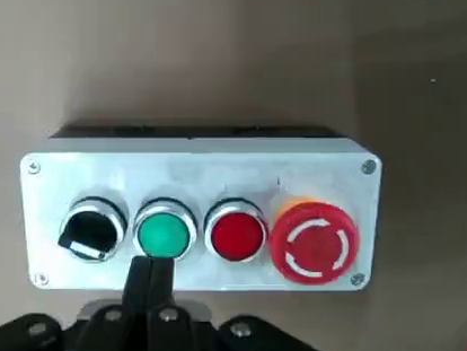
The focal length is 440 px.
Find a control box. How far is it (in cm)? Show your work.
Position in the image: (252, 208)
Edge pixels: (24, 209), (377, 209)
Size in the image = 377 − 24 = 353 px
Physical size ≈ 16.9 cm
Depth = focal length × physical size / size in the image = 440 × 16.9 / 353 = 21.1 cm
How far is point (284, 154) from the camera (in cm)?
20.4
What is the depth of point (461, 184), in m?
0.273
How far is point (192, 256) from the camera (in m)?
0.206
